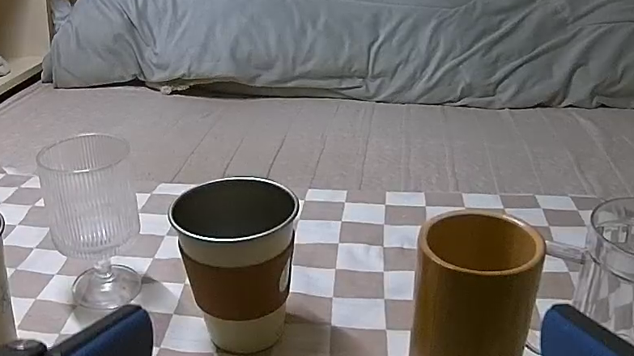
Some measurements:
The longest measurement of the cylindrical cup located at [241, 247] is around 4.6 inches.
